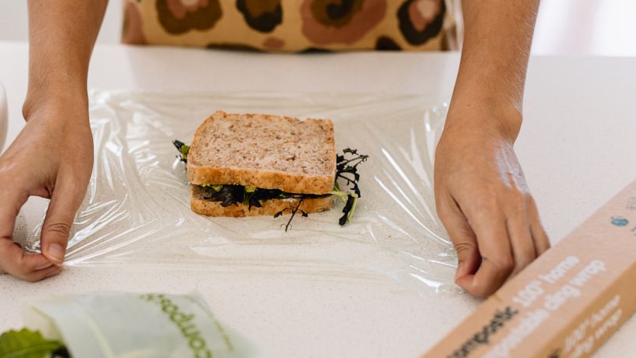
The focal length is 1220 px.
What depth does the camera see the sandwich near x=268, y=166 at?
0.940 m

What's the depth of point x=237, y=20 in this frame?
1.191 m

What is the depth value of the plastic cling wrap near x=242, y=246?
0.903 m

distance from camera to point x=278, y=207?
0.936 m

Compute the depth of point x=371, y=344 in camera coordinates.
0.813 m

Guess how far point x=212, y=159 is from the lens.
0.954 m

